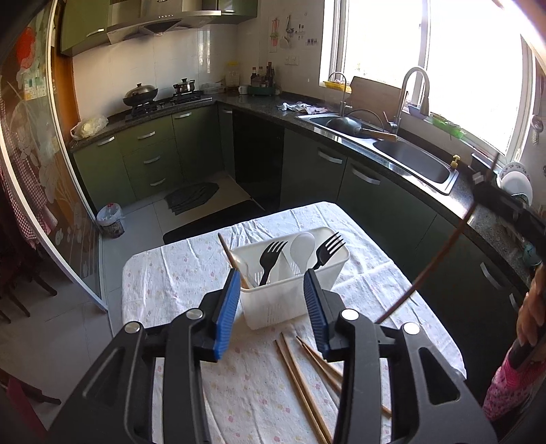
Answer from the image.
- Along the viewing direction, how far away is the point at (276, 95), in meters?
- approximately 1.6 metres
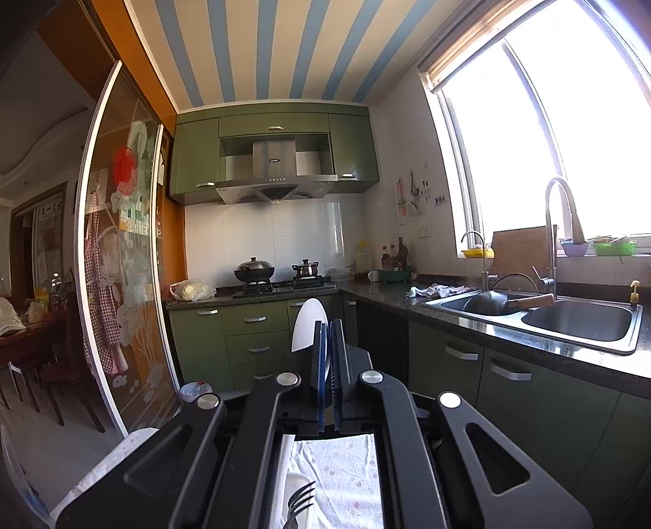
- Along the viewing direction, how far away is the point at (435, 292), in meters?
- approximately 1.0 metres
